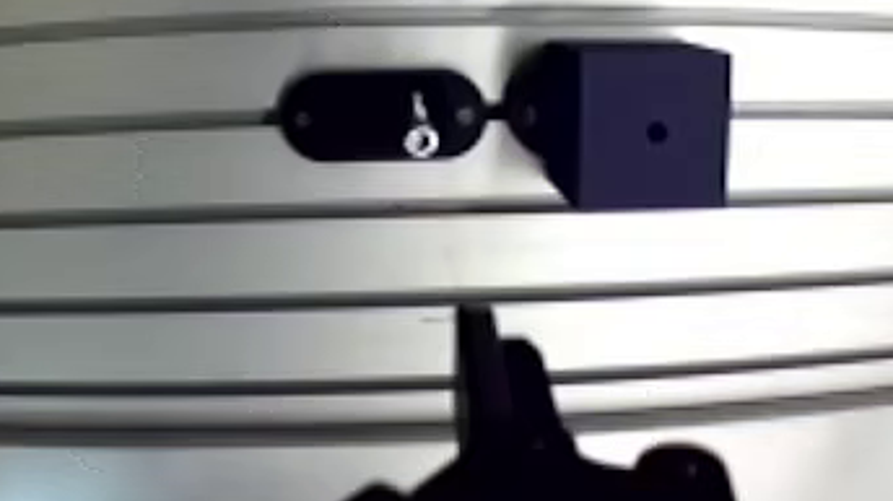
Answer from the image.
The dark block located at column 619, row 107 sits 17.5 inches from the camera.
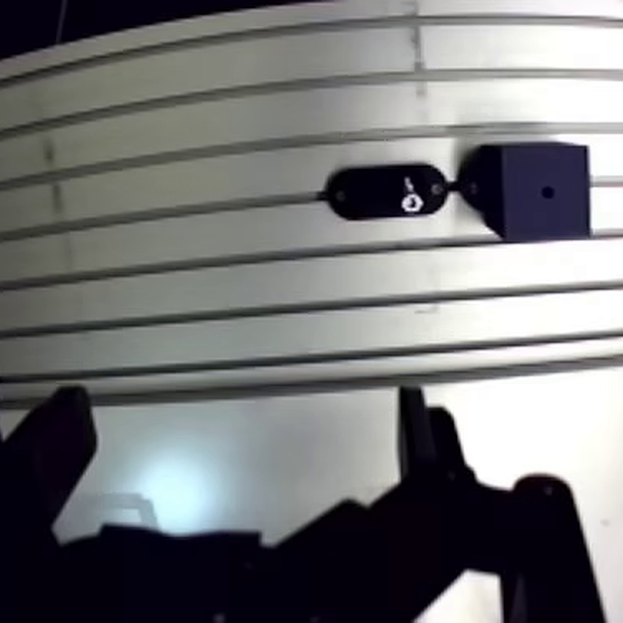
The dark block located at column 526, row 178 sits 18.8 inches from the camera.
